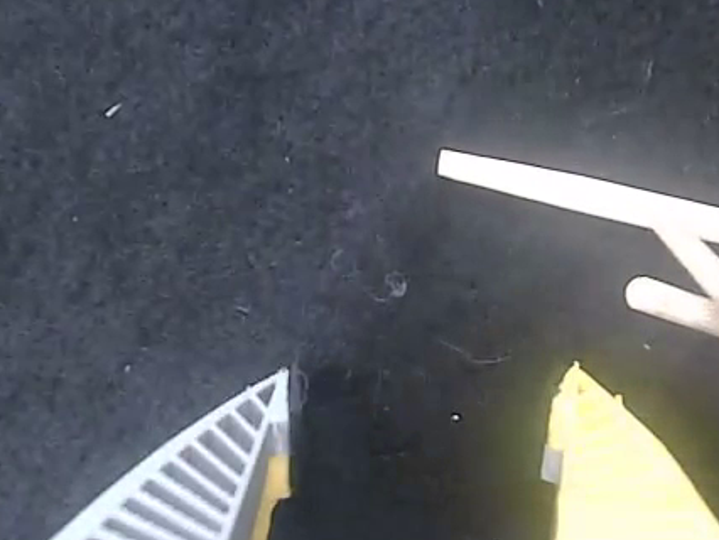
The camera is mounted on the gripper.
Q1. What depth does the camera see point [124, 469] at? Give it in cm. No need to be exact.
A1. About 11 centimeters.

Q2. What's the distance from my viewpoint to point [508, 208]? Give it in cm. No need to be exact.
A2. It's about 11 centimeters away.

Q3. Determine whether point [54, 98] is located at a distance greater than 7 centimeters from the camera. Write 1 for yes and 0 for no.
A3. 1

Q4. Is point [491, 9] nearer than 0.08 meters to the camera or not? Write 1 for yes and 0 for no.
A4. 0

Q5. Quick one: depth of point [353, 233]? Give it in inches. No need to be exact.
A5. Around 4 inches.

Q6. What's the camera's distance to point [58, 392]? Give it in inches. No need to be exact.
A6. I'd say 4 inches.

